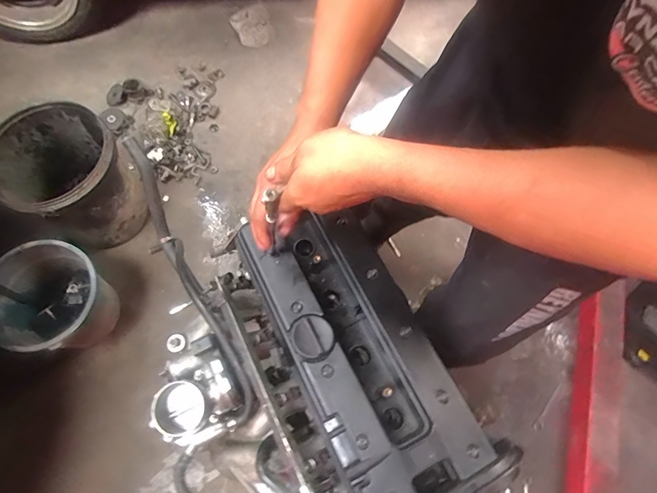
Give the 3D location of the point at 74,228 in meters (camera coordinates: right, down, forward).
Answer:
(-0.684, -0.046, 1.033)

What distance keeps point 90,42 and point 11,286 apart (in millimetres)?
979

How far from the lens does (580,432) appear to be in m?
0.928

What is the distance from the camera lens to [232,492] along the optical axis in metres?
0.991

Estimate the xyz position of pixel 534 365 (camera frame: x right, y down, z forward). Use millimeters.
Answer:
(577, 335, 1125)

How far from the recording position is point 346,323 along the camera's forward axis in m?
0.594

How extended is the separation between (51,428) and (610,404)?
142.9cm

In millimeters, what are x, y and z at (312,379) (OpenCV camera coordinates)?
(-21, 173, 506)

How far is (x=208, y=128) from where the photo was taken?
1.394 m

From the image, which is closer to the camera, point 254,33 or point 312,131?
point 312,131

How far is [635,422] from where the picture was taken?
1.107 metres

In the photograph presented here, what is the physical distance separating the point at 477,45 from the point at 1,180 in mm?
1144

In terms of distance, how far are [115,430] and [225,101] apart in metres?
1.128

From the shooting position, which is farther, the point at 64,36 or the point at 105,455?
the point at 64,36

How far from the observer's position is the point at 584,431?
921 millimetres

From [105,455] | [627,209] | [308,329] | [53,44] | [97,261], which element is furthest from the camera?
[53,44]

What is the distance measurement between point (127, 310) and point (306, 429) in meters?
0.745

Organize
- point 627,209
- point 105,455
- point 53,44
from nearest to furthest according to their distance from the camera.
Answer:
1. point 627,209
2. point 105,455
3. point 53,44

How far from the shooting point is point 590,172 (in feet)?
0.811

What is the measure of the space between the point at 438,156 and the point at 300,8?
155.0cm

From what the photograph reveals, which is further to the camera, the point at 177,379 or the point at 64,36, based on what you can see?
the point at 64,36

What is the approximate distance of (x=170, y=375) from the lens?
553mm

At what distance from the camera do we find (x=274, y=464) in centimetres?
50.5
